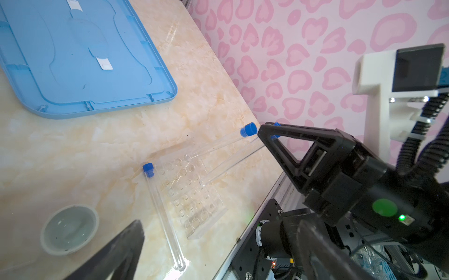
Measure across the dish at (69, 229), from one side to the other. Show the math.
Real size ≈ 4.4 cm
Edge pixels: (56, 211), (81, 247)
Size in pixels = √((81 − 56)² + (247 − 211)²) = 44 px
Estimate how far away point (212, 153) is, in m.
0.370
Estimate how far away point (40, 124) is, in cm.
21.3
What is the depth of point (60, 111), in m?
0.229
